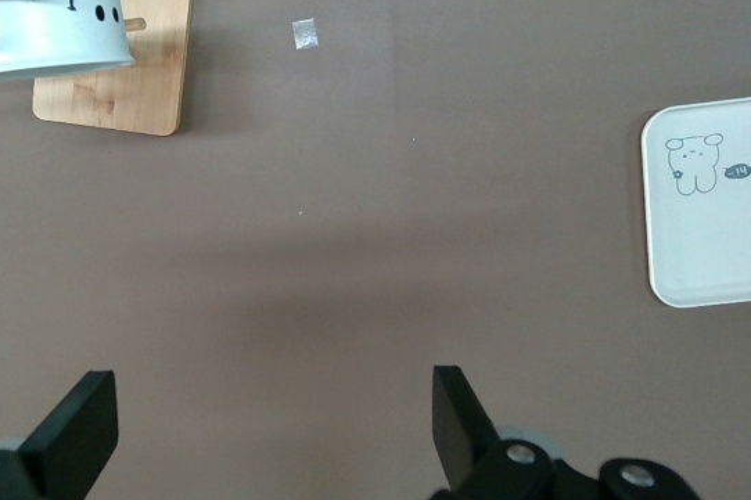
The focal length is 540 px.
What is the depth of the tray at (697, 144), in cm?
58.3
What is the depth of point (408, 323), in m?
0.60
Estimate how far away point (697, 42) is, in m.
0.55
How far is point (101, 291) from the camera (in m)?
0.61
